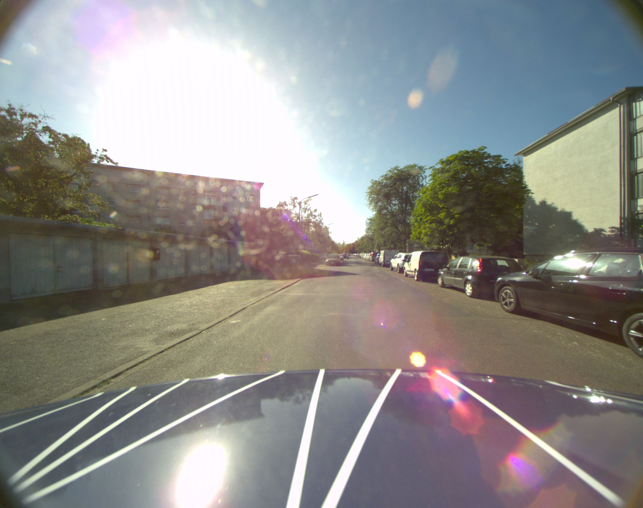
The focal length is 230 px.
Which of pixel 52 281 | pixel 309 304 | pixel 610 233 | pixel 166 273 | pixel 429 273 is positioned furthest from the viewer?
pixel 610 233

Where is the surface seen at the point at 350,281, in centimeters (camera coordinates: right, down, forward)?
(166, 149, 1344)

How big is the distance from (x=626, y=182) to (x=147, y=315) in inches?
1106

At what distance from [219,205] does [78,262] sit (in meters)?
36.7

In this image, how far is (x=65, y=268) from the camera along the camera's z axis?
9.05m

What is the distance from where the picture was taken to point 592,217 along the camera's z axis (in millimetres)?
17498

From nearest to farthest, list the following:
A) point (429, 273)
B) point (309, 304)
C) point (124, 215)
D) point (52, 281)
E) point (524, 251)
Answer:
point (309, 304)
point (52, 281)
point (429, 273)
point (524, 251)
point (124, 215)

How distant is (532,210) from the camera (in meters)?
23.3

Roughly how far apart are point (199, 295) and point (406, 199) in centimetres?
4936

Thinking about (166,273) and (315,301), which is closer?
(315,301)

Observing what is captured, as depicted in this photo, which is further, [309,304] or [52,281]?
[52,281]

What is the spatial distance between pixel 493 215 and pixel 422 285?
38.2 ft

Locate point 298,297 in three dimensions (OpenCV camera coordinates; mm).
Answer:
(-963, 1631, 9064)

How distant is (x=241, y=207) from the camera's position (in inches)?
1773

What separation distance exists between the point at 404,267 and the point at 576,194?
55.5ft

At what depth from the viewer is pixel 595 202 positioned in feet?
56.7

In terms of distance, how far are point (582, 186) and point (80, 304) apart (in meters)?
32.1

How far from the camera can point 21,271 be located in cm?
784

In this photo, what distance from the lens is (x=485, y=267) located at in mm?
7478

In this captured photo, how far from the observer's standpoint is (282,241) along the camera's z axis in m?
63.7

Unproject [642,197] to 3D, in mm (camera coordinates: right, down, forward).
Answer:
(20694, -3789, 14621)

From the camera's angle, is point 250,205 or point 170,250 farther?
point 250,205

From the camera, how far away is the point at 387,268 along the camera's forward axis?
24865 mm
